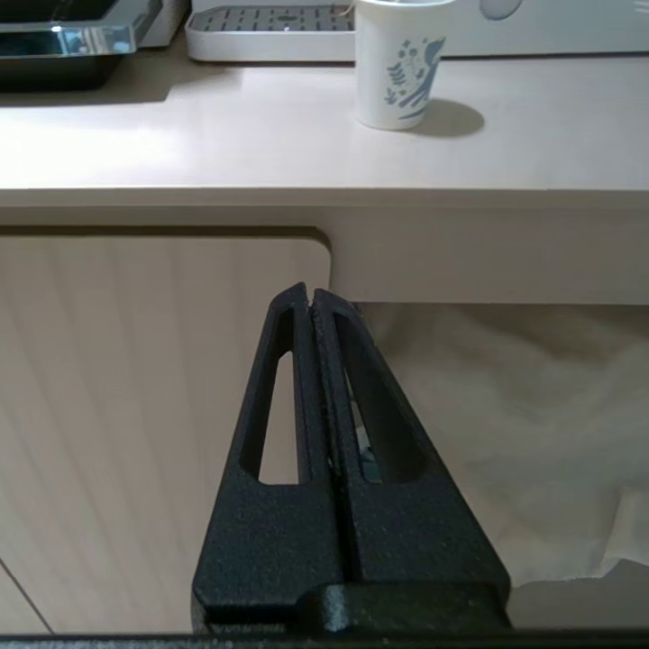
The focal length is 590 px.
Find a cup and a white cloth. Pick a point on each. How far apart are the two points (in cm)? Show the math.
Cup: pixel (400, 28), depth ≈ 39.4 cm
White cloth: pixel (629, 422), depth ≈ 69.6 cm
Offset across the image ≈ 46.8 cm
Depth offset = 69.6 − 39.4 = 30.2 cm
Distance = √(offset across the image² + depth offset²) = √(46.8² + 30.2²) = 55.7 cm
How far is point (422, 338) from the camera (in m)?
0.719
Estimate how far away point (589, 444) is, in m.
0.715
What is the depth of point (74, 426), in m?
0.566
